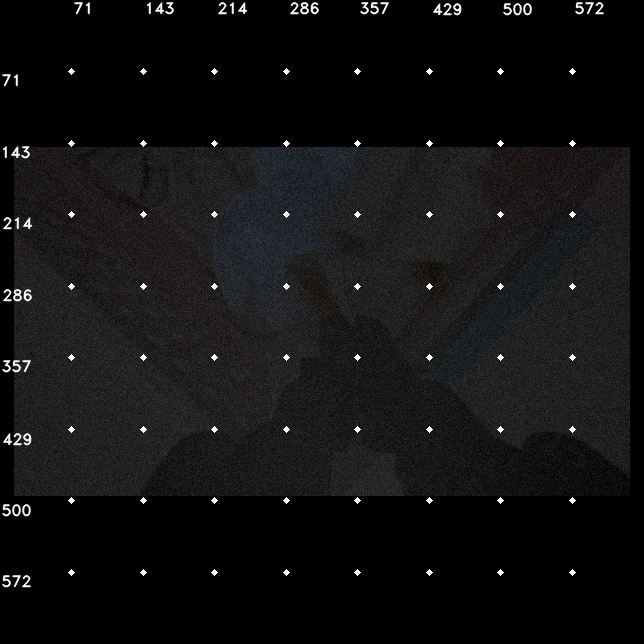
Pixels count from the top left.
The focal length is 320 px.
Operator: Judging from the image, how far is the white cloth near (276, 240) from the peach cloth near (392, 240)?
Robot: About 6.2 centimeters.
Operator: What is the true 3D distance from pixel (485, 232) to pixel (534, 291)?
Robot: About 6.2 centimeters.
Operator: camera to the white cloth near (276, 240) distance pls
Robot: About 16.8 centimeters.
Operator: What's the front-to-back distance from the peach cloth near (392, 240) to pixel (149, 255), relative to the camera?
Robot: About 4.6 centimeters.
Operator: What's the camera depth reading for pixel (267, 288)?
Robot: About 17.8 centimeters.
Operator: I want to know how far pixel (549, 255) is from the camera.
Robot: About 10.8 centimeters.
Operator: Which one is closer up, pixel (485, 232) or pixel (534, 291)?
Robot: Pixel (534, 291).
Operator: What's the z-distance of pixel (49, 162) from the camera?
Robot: About 18.7 centimeters.
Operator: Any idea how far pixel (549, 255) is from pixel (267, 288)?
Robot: About 13.0 centimeters.
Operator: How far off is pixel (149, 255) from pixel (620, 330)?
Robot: About 28.8 centimeters.
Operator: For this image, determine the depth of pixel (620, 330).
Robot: About 19.1 centimeters.
